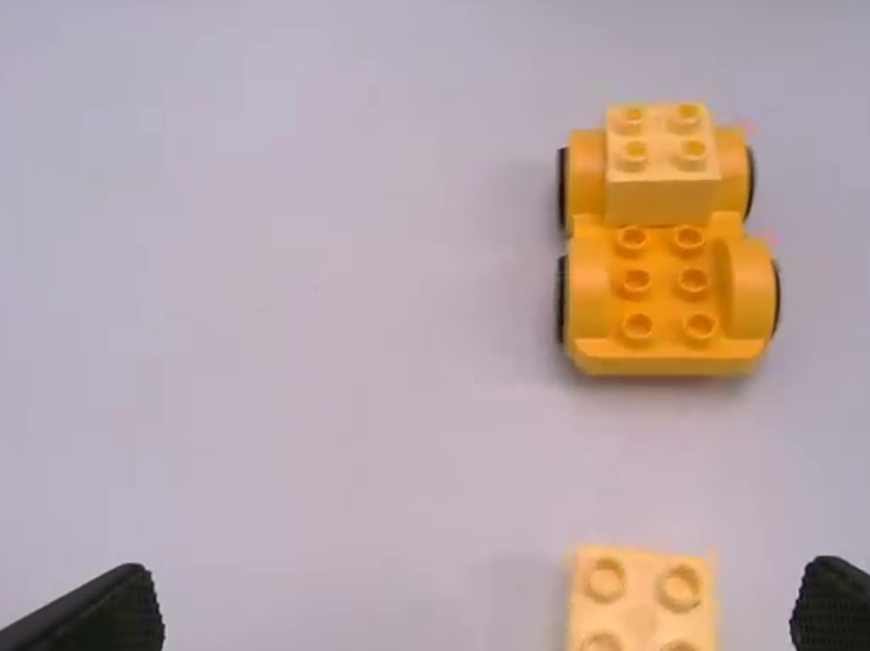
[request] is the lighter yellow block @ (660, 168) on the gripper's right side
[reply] Yes.
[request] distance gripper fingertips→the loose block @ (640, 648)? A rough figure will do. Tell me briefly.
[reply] The loose block @ (640, 648) lies roughly 6 cm from the fingertips.
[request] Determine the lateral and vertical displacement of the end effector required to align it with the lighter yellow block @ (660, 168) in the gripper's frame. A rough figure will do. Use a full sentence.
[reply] It's 5 cm right and 4 cm up in the gripper's frame.
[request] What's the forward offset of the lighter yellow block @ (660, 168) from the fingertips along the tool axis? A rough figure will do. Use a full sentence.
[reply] Along where the gripper points, the separation between its tips and the lighter yellow block @ (660, 168) is 12 cm.
